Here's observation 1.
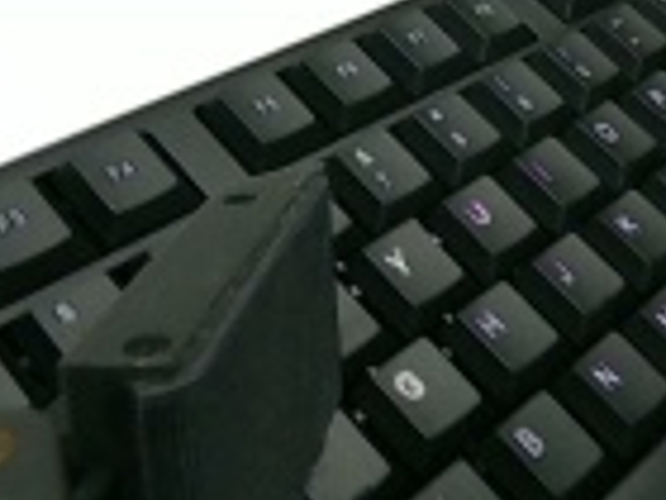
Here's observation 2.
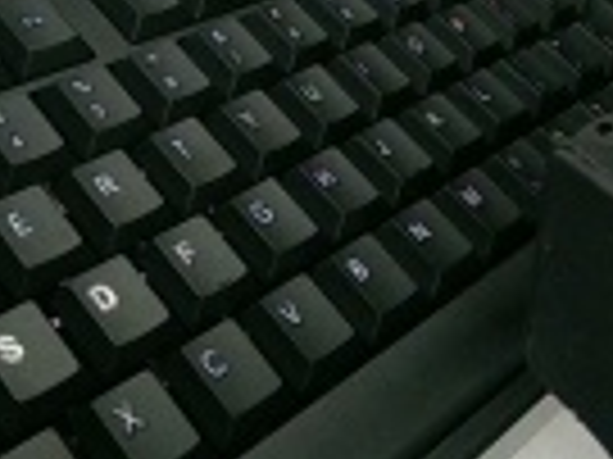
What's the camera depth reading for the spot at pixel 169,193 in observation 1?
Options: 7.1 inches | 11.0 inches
7.1 inches
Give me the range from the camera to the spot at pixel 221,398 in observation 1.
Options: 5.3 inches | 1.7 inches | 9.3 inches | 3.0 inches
3.0 inches
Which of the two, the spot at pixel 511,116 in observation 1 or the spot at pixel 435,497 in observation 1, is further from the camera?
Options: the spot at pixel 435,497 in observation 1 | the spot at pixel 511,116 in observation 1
the spot at pixel 511,116 in observation 1
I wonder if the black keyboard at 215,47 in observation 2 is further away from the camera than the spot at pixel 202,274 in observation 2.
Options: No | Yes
Yes
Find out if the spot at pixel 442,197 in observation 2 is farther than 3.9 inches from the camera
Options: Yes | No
Yes
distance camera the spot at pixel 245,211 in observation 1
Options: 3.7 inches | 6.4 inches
3.7 inches
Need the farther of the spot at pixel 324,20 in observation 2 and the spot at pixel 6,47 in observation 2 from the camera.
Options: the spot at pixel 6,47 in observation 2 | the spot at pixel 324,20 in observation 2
the spot at pixel 324,20 in observation 2
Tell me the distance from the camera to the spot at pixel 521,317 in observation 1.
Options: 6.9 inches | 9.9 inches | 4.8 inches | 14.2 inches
6.9 inches
